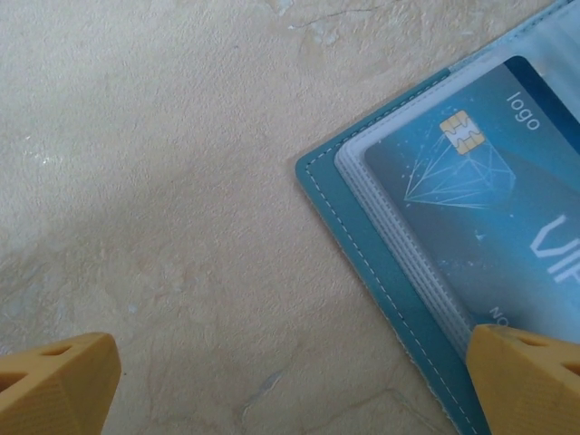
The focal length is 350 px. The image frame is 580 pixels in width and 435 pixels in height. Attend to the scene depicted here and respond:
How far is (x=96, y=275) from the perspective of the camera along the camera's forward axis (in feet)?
0.39

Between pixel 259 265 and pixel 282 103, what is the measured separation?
55 millimetres

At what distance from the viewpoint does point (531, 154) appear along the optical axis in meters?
0.10

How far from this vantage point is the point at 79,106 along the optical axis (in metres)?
0.13

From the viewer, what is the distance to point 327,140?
0.12m

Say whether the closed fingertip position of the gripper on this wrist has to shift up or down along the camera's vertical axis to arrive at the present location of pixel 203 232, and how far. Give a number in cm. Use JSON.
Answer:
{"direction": "up", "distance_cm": 2.9}

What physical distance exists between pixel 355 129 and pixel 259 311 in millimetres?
64

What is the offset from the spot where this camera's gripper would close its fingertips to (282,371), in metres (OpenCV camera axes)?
(-0.002, 0.013, 0.014)

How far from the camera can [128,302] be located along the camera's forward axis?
11.6 cm

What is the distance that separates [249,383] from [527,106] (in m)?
0.12

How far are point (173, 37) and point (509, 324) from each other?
0.472ft

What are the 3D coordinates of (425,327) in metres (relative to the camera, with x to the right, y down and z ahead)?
(0.039, 0.032, 0.099)

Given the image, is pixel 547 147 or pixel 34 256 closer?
pixel 547 147

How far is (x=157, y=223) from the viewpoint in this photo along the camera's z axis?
0.12 metres

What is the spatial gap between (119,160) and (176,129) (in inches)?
0.91

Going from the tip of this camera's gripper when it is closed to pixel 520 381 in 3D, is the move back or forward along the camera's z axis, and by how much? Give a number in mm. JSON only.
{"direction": "back", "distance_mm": 22}

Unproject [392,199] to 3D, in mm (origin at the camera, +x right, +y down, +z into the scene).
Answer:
(31, -4, 102)

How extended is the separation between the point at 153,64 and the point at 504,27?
0.399 feet

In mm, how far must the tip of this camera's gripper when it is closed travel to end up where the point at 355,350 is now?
24

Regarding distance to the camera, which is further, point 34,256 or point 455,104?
point 34,256

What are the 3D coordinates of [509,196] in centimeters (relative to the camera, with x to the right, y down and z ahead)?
(6.2, -0.5, 9.7)

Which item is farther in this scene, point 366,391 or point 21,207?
point 21,207

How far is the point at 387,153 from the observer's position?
0.337ft

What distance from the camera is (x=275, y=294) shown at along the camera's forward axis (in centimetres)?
11.1

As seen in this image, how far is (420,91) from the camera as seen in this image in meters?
0.11
